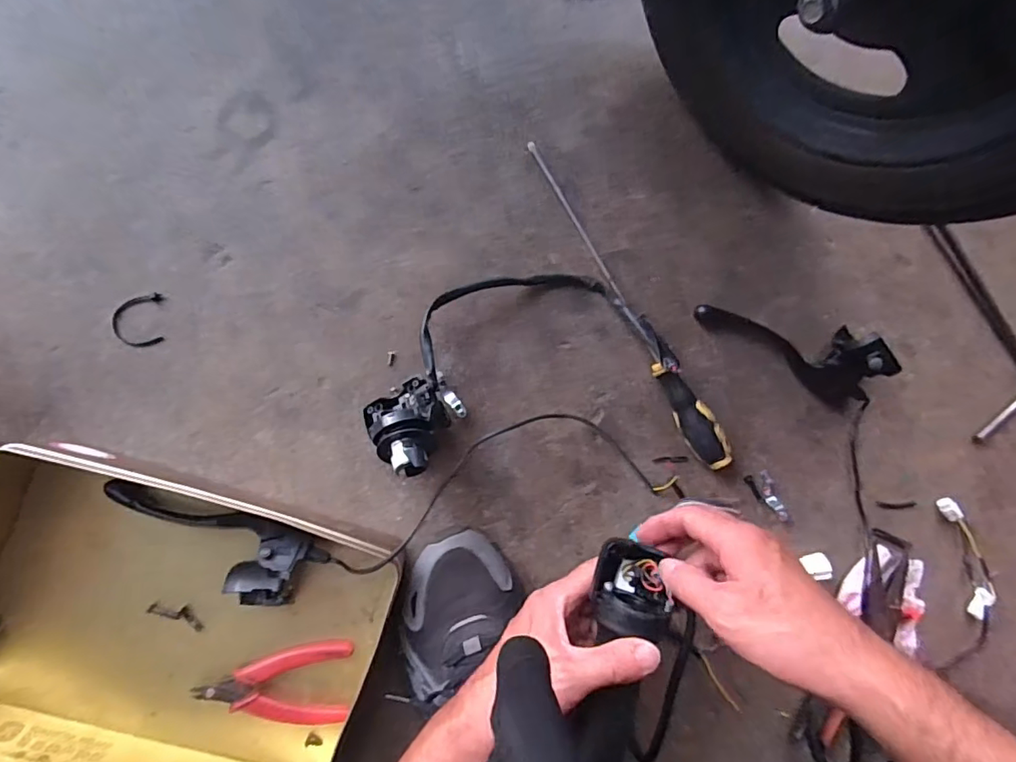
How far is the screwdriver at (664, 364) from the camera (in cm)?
47.5
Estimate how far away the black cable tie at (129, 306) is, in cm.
43.1
